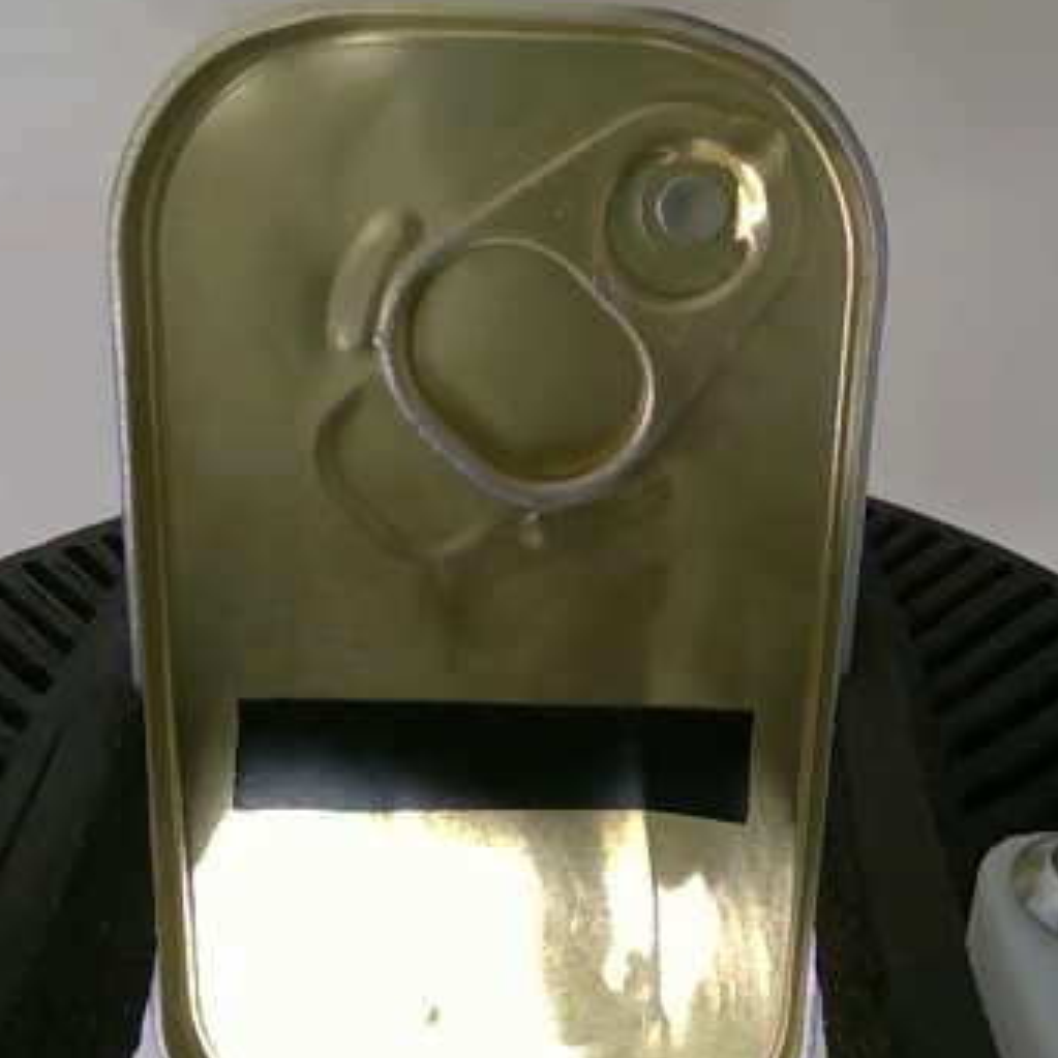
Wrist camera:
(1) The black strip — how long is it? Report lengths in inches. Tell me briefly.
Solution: Somewhere around 1.5 inches.
